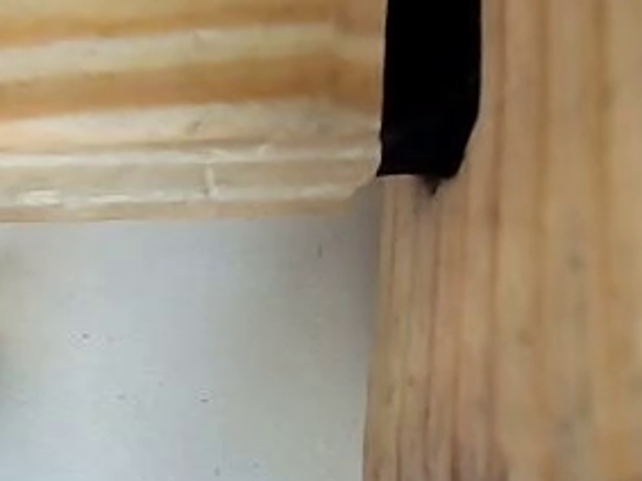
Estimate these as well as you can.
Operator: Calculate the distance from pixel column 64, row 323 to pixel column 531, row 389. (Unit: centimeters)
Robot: 7.2
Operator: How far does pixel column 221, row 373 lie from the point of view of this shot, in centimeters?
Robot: 9.9
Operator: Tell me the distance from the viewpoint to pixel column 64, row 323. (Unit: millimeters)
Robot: 99
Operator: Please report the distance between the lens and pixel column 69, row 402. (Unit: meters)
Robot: 0.095
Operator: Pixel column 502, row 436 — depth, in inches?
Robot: 2.2
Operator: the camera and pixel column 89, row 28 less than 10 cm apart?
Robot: yes
